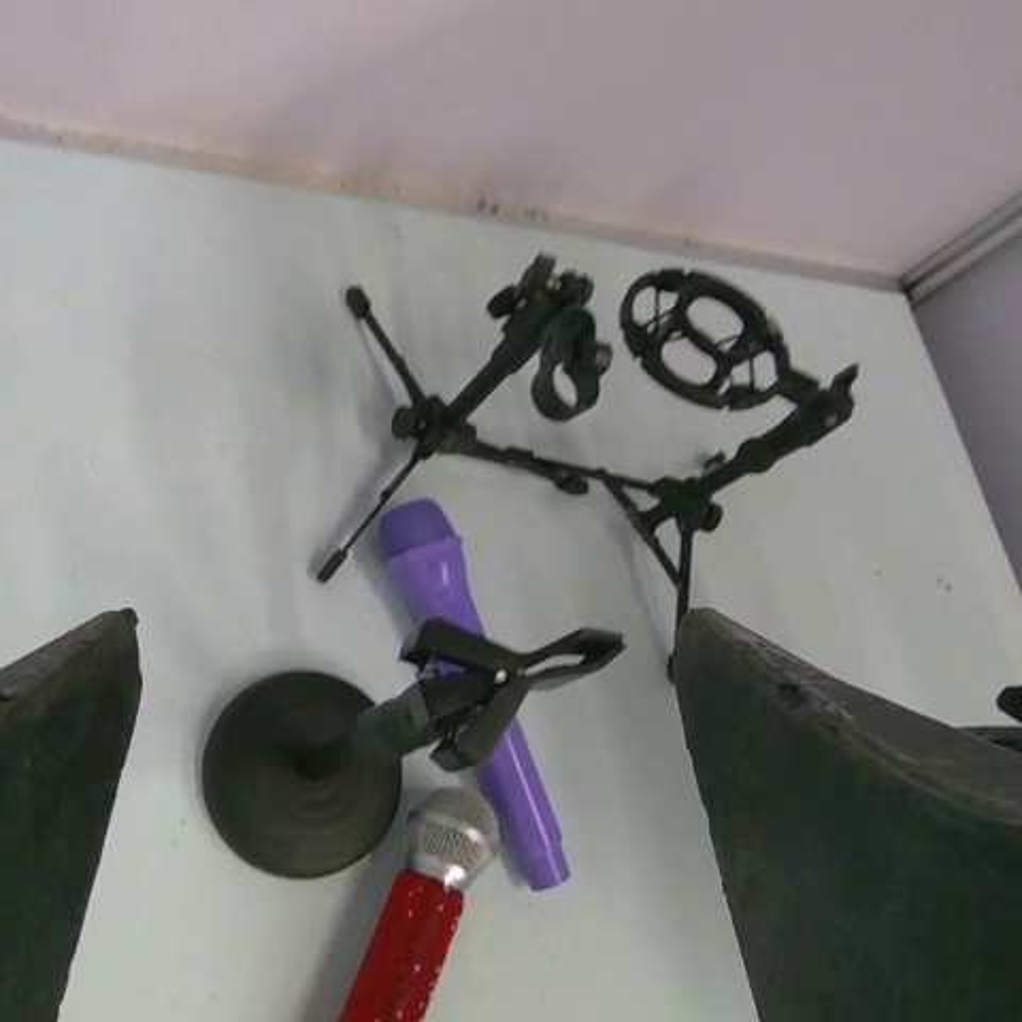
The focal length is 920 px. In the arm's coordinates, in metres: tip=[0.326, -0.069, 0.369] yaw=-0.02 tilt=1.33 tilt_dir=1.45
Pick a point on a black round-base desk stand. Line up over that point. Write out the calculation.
Black round-base desk stand: at (299, 799)
Where the gripper would land: (132, 840)
Offset right in the picture: about 0.080 m
Offset up in the picture: about 0.023 m
Picture right, in the arm's axes = (cos(yaw), sin(yaw)) = (cos(-0.02), sin(-0.02)) = (1.000, -0.020)
Picture up, in the arm's axes = (-sin(yaw), cos(yaw)) = (0.020, 1.000)
Move = offset right * picture right + offset up * picture up = 0.080 * (1.000, -0.020) + 0.023 * (0.020, 1.000) = (0.080, 0.021) m
Goal = tip + move = (0.326, -0.069) + (0.080, 0.021) = (0.406, -0.048) m
Length of the move = sqrt(0.080^2 + 0.021^2) = 0.083 m
Lined up before the move (within 0.02 m)? 0.083 >= 0.02, so no
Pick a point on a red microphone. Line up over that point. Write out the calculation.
Red microphone: at (456, 839)
Where the gripper would land: (132, 840)
Offset right in the picture: about 0.157 m
Offset up in the picture: about 0.002 m
Picture right, in the arm's axes = (cos(yaw), sin(yaw)) = (cos(-0.02), sin(-0.02)) = (1.000, -0.020)
Picture up, in the arm's axes = (-sin(yaw), cos(yaw)) = (0.020, 1.000)
Move = offset right * picture right + offset up * picture up = 0.157 * (1.000, -0.020) + 0.002 * (0.020, 1.000) = (0.157, -0.001) m
Goal = tip + move = (0.326, -0.069) + (0.157, -0.001) = (0.483, -0.070) m
Length of the move = sqrt(0.157^2 + (-0.001)^2) = 0.157 m
Lined up before the move (within 0.02 m)? 0.157 >= 0.02, so no
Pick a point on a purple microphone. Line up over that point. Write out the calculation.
Purple microphone: at (424, 554)
Where the gripper would land: (132, 840)
Offset right in the picture: about 0.141 m
Offset up in the picture: about 0.160 m
Picture right, in the arm's axes = (cos(yaw), sin(yaw)) = (cos(-0.02), sin(-0.02)) = (1.000, -0.020)
Picture up, in the arm's axes = (-sin(yaw), cos(yaw)) = (0.020, 1.000)
Move = offset right * picture right + offset up * picture up = 0.141 * (1.000, -0.020) + 0.160 * (0.020, 1.000) = (0.144, 0.157) m
Goal = tip + move = (0.326, -0.069) + (0.144, 0.157) = (0.470, 0.088) m
Length of the move = sqrt(0.144^2 + 0.157^2) = 0.213 m
Lined up before the move (within 0.02 m)? 0.213 >= 0.02, so no
